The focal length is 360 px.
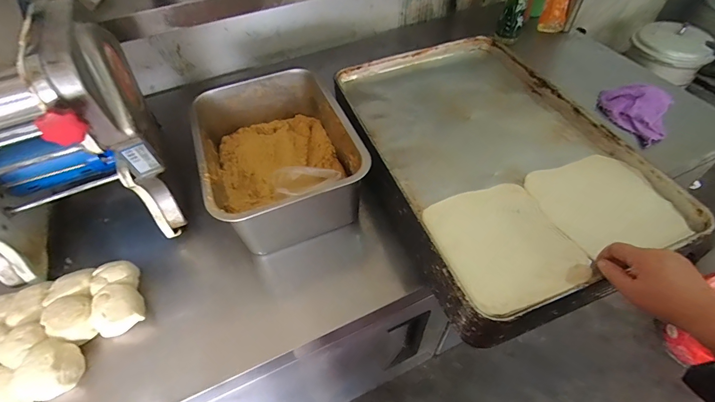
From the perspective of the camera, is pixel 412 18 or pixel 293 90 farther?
pixel 412 18

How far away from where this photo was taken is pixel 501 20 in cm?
103.0

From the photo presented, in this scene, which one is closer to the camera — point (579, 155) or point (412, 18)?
point (579, 155)

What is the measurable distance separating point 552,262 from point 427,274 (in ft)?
0.590

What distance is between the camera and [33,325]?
529 mm

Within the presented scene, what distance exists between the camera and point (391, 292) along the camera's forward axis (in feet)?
2.365

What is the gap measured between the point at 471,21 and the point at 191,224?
3.758 ft

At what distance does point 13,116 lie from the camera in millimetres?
470

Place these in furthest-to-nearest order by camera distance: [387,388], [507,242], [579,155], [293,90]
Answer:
1. [387,388]
2. [293,90]
3. [579,155]
4. [507,242]

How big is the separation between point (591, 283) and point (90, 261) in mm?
869

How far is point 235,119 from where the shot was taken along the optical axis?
0.777 metres

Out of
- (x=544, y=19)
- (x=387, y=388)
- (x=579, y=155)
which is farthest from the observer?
(x=387, y=388)

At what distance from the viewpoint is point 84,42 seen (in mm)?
452

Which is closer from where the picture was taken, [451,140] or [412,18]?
[451,140]

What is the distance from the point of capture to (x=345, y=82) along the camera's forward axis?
788 millimetres

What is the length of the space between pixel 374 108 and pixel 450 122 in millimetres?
158

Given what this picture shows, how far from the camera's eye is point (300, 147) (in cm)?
75.6

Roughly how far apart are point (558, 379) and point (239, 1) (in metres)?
1.462

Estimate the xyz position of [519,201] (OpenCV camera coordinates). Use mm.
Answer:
(263, 0, 579)

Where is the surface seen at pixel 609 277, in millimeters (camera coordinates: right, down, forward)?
(320, 97, 454)

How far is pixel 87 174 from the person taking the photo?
0.636m

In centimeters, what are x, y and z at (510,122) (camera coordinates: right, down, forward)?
(30.5, -15.7, 71.4)

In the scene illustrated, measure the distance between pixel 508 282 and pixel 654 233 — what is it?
248mm
